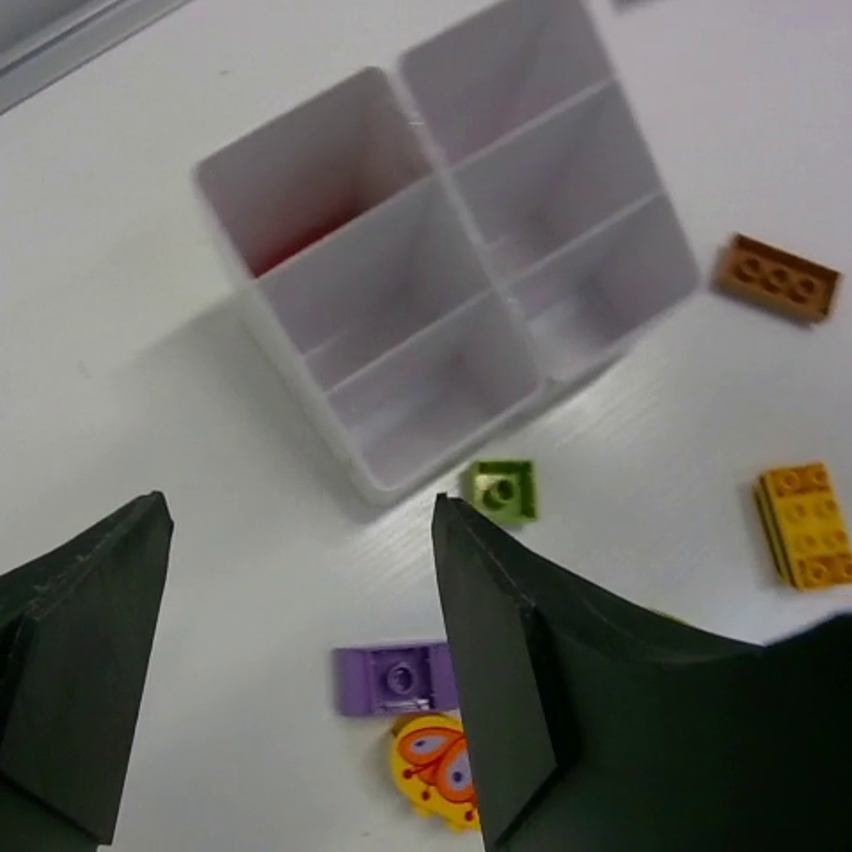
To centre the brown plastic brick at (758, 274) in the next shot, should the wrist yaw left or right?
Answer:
right
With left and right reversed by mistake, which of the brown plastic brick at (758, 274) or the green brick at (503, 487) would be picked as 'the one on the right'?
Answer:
the green brick
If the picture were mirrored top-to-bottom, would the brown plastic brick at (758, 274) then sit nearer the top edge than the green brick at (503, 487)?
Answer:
no
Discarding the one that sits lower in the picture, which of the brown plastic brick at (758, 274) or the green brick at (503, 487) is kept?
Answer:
the brown plastic brick
